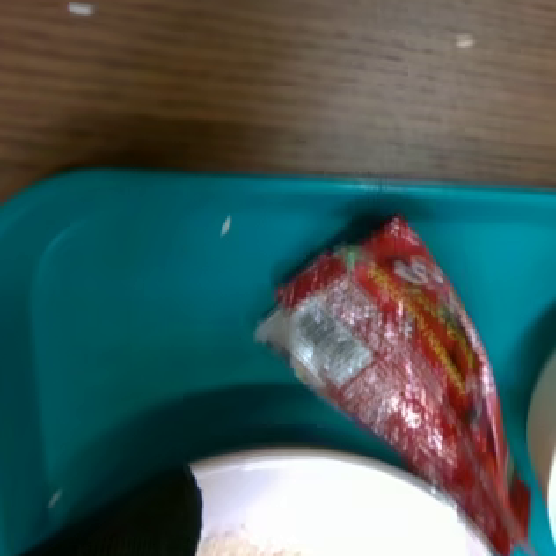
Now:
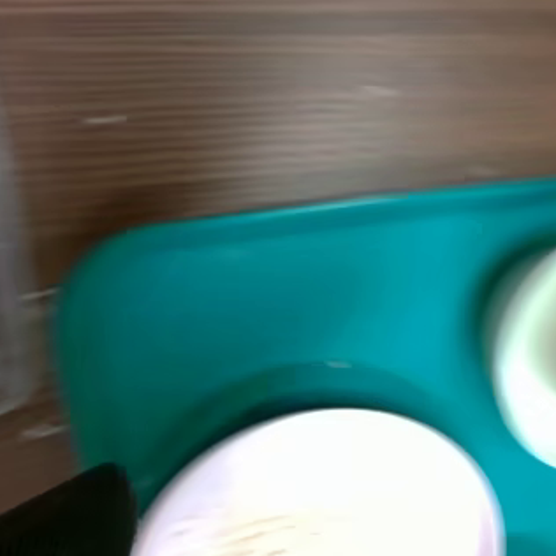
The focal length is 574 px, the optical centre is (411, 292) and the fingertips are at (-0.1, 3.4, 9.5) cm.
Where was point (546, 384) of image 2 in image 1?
out of view
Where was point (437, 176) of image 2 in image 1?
[516, 171]
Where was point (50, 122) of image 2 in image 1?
out of view
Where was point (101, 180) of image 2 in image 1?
[61, 93]
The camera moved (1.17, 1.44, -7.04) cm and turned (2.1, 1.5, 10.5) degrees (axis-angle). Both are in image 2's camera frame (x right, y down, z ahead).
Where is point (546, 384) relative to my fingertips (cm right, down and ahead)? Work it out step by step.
Match in image 1: out of view, so can't triangulate
Depth ≈ 26.4 cm
Right of the camera = (x − centre x) × depth ÷ focal length = (546 − 411) × 26.4 ÷ 574 = 6.2 cm
Down from the camera = (y − centre y) × depth ÷ focal length = (384 − 292) × 26.4 ÷ 574 = 4.2 cm
From the fingertips = (right, down, depth) − fingertips = (6.2, 4.2, 26.4) − (-0.1, 3.4, 9.5) = (6.3, 0.8, 16.9) cm
If I closed now, would that point be between the fingertips? no
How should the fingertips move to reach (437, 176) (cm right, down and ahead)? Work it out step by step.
Match in image 1: (516, 171)
Lens distortion: small
Without the rotation = (516, 171) rotated by (-2.1, -1.5, -10.5) degrees = (478, 178)
Shift in x = 478 − 437 = 41 px
Pixels from centre = 478 − 411 = 67 px
Depth = (focal length × move right − pixels from centre × move ahead) ÷ shift = (574 × 1.17 − 67 × (-7.04)) ÷ 41 = (671.58 − (-471.68)) ÷ 41 = 1143.26 ÷ 41 = 27.9 cm
Right of the camera = (x − centre x) × depth ÷ focal length = (437 − 411) × 27.9 ÷ 574 = 1.3 cm
Down from the camera = (y − centre y) × depth ÷ focal length = (176 − 292) × 27.9 ÷ 574 = -5.6 cm
From the fingertips = (right, down, depth) − fingertips = (1.3, -5.6, 27.9) − (-0.1, 3.4, 9.5) = (1.4, -9.0, 18.4) cm
If I closed now, would that point be between the fingertips? no
